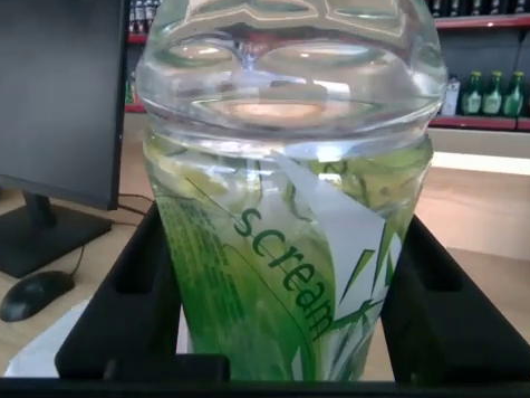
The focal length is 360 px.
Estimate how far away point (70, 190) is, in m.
0.444
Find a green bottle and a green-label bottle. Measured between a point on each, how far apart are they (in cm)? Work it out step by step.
Green bottle: pixel (471, 100), depth ≈ 180.0 cm
Green-label bottle: pixel (493, 96), depth ≈ 174.2 cm
Gap in the image plane ≈ 7.3 cm
Depth gap = 180.0 - 174.2 = 5.8 cm
Total distance = √(gap in the image plane² + depth gap²) = √(7.3² + 5.8²) = 9.3 cm
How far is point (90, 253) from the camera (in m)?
0.565
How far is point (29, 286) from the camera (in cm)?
44.5
